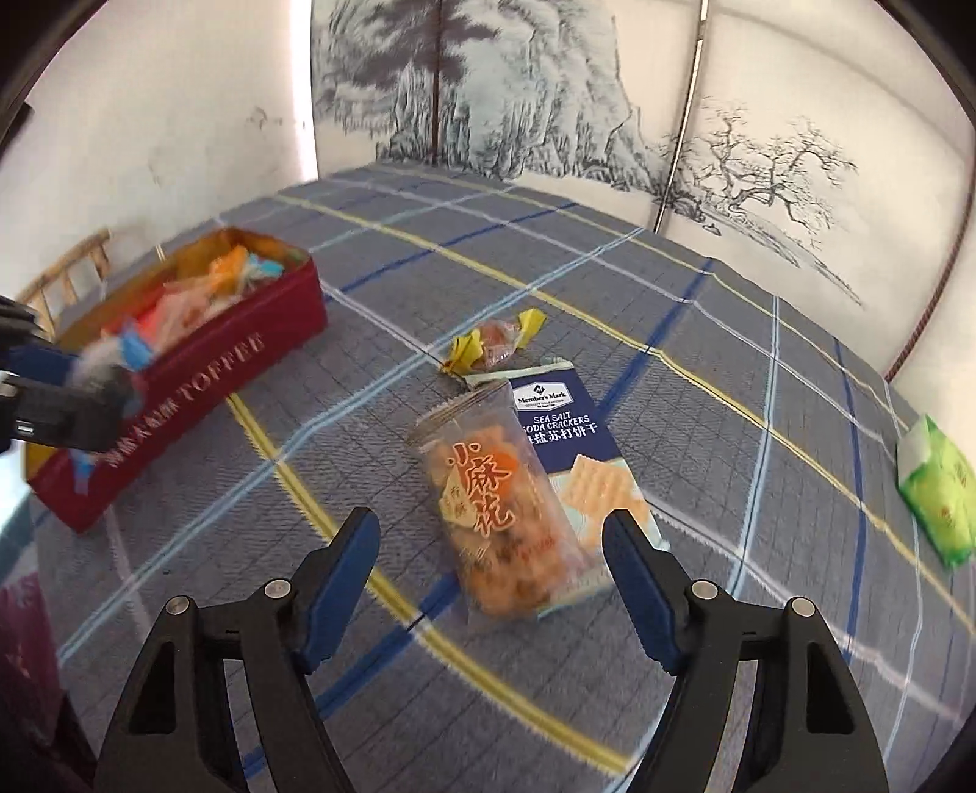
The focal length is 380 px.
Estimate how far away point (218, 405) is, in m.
0.180
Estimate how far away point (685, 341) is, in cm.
25.6
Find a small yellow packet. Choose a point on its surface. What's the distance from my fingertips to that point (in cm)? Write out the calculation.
Where the fingertips would meet: pixel (493, 516), depth ≈ 12.9 cm
Small yellow packet: pixel (479, 351), depth ≈ 18.4 cm
Forward = object depth - fingertip depth = 18.4 - 12.9 = 5.5 cm
Right of the fingertips ≈ -0.6 cm
Down from the fingertips ≈ -6.7 cm
Straight-line distance = √(forward² + right² + down²) = √(5.5² + (-0.6)² + (-6.7)²) = 8.7 cm
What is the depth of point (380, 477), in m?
0.163
